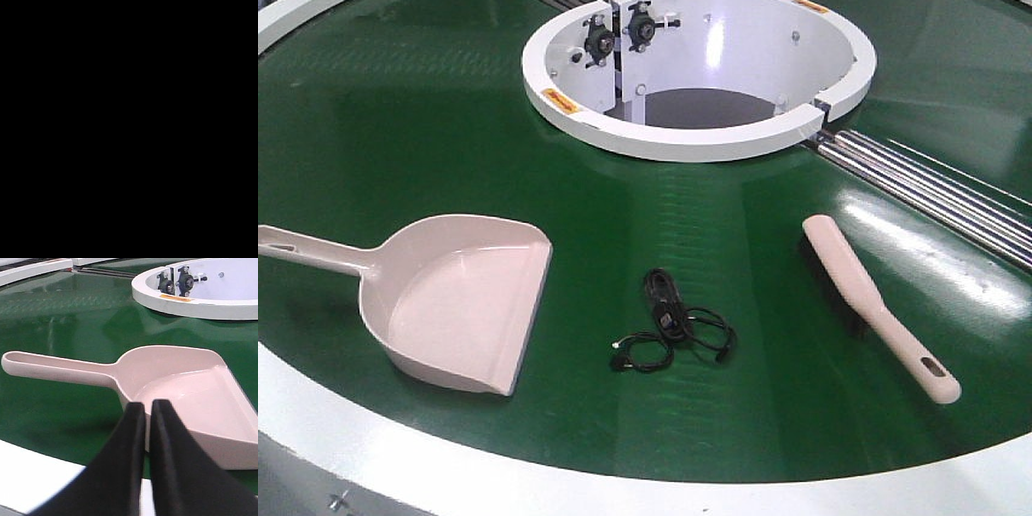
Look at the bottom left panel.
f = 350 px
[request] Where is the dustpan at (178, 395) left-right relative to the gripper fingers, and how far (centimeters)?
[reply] 5 right
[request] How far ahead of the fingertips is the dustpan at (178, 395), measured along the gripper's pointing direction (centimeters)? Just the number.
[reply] 29
